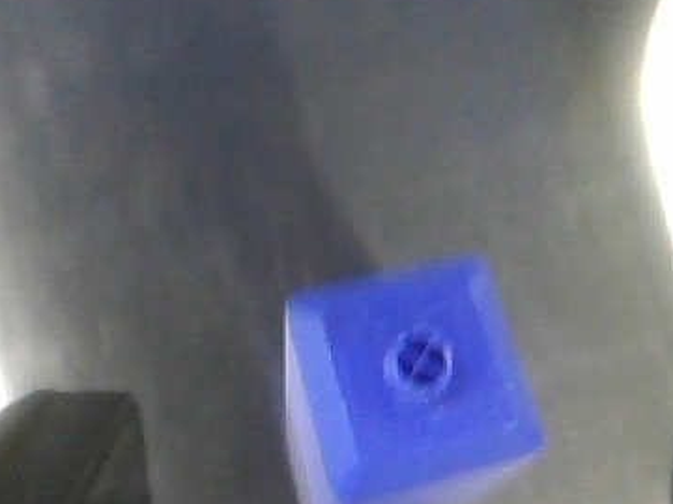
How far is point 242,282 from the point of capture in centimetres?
25.9

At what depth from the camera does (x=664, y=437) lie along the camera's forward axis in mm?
254

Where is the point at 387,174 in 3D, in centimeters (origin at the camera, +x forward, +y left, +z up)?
(28.0, -1.6, 2.4)

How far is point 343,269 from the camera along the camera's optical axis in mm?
263

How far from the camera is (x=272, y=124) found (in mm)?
282

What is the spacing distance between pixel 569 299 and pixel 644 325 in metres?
0.023

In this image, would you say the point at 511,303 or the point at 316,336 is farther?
the point at 511,303

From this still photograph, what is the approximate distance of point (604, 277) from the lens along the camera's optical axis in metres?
0.275

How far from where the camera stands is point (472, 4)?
31.3 cm

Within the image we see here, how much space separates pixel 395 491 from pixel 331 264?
9.9cm

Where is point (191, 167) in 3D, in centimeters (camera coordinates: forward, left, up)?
(27.2, 4.2, 2.5)

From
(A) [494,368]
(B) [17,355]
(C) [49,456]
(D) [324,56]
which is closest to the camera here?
(C) [49,456]

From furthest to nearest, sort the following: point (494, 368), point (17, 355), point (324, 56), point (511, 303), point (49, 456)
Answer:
point (324, 56) → point (511, 303) → point (17, 355) → point (494, 368) → point (49, 456)

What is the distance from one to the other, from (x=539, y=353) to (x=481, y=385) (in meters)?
0.085

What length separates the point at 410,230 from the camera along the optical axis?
27.3cm

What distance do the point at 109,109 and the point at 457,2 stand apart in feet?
0.395

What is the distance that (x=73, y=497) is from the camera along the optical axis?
0.307ft

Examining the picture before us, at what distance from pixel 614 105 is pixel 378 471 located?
0.179 meters

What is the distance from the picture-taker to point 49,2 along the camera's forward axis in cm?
29.3

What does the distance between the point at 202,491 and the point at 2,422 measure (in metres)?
0.138

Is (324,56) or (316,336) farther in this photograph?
(324,56)

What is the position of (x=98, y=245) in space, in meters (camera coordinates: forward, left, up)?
(0.258, 0.065, 0.002)

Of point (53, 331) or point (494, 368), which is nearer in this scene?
point (494, 368)
